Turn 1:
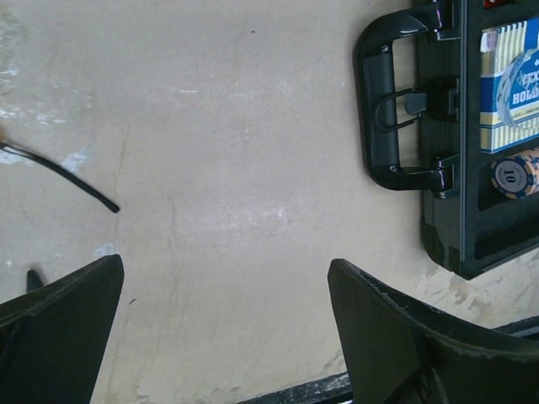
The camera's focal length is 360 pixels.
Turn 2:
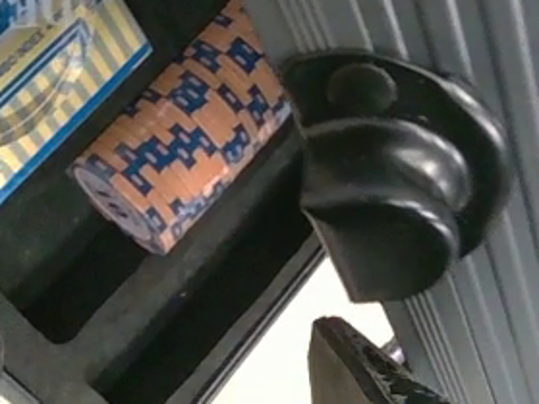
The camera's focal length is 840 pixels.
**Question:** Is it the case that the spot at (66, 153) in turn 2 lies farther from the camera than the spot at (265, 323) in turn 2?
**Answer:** No.

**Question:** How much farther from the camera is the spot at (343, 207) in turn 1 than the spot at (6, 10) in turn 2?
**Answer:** 162 millimeters.

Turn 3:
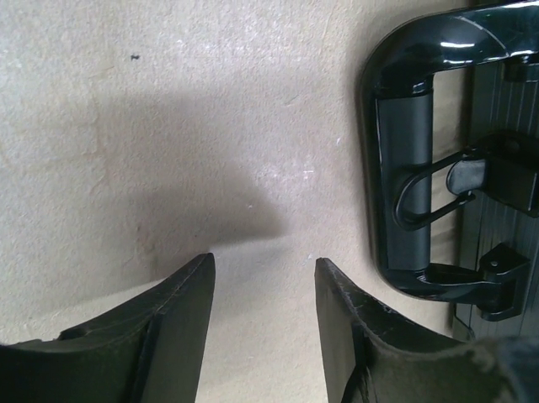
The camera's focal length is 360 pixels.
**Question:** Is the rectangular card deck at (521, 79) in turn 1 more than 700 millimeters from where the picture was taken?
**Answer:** No.

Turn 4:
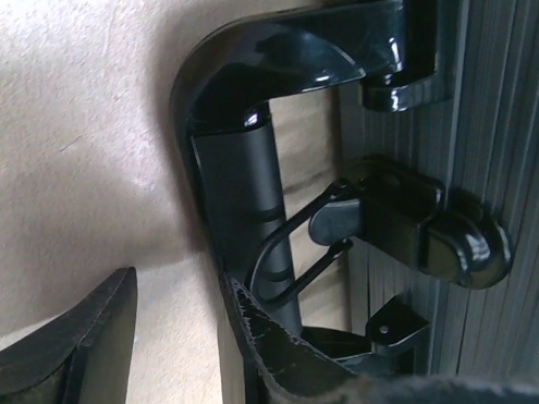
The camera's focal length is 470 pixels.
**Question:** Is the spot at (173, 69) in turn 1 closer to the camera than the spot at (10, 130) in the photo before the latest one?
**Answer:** No.

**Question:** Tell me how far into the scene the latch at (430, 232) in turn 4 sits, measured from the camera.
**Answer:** About 137 millimeters.

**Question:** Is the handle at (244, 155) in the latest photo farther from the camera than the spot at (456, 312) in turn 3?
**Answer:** No.

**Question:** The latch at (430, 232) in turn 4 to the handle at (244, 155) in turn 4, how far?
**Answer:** About 55 millimeters.

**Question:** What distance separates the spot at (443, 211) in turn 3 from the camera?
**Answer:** About 161 millimeters.

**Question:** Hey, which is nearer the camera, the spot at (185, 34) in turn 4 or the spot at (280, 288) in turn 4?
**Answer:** The spot at (185, 34) in turn 4.

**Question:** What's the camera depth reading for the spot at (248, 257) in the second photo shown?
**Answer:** About 294 millimeters.

